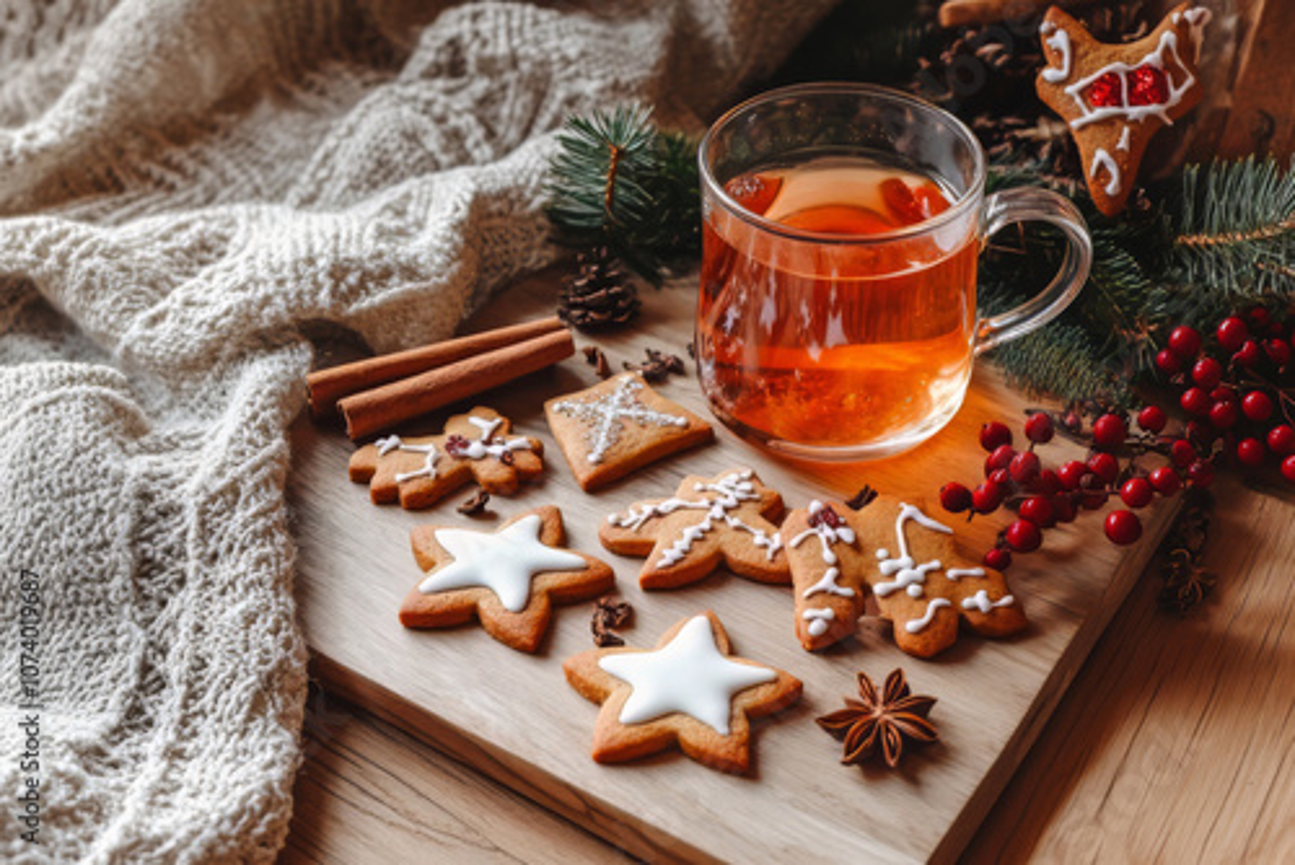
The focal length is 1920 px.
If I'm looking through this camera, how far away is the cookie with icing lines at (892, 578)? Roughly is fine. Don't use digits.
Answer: fifty-one centimetres
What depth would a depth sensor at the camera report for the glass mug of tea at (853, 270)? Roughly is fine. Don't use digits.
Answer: fifty-one centimetres
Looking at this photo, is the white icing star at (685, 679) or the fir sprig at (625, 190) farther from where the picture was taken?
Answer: the fir sprig
